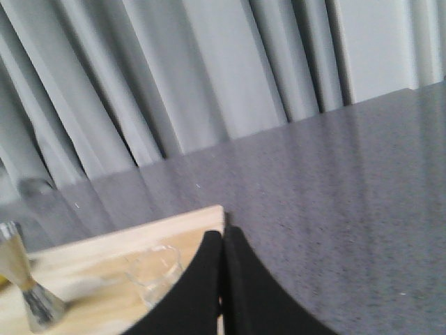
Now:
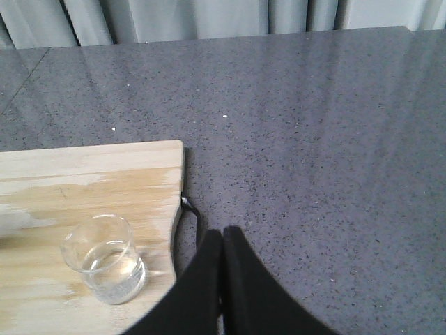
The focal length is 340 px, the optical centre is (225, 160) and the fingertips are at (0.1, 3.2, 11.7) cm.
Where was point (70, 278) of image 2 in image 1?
[135, 316]
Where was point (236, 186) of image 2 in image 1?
[273, 230]
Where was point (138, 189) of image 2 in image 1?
[188, 244]
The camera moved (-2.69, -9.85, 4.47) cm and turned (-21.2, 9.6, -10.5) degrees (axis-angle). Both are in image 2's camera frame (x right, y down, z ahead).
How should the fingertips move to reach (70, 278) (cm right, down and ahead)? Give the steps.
Match in image 1: (135, 316)
Lens distortion: small
Corrected for the turn = (135, 316) rotated by (21.2, -9.6, 10.5) degrees = (65, 163)
Shift in y = 163 - 278 = -115 px
Pixels from centre = 163 - 160 = 3 px
Depth = (focal length * move down - pixels from centre * move ahead) / shift = (340 * (-9.85) - 3 * 4.47) / (-115) = (-3349 - 13.41) / (-115) = -3362.41 / (-115) = 29.2 cm
Right of the camera ~ -13.1 cm
Down from the camera ~ 10.0 cm
Offset = (right, down, depth) - fingertips = (-13.1, 10.0, 29.2) - (0.1, 3.2, 11.7) = (-13.2, 6.8, 17.5) cm
Between the fingers? no
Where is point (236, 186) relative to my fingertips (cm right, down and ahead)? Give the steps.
Match in image 1: (273, 230)
Lens distortion: small
Corrected for the turn = (273, 230) rotated by (21.2, -9.6, 10.5) degrees = (213, 105)
Shift in y = 105 - 186 = -81 px
Pixels from centre = 105 - 160 = -55 px
Depth = (focal length * move down - pixels from centre * move ahead) / shift = (340 * (-9.85) - (-55) * 4.47) / (-81) = (-3349 - (-245.85)) / (-81) = -3103.15 / (-81) = 38.3 cm
Right of the camera = (x - centre x) * depth / focal length = (236 - 225) * 38.3 / 340 = 1.2 cm
Down from the camera = (y - centre y) * depth / focal length = (186 - 160) * 38.3 / 340 = 2.9 cm
Offset = (right, down, depth) - fingertips = (1.2, 2.9, 38.3) - (0.1, 3.2, 11.7) = (1.1, -0.3, 26.6) cm
Between the fingers? no
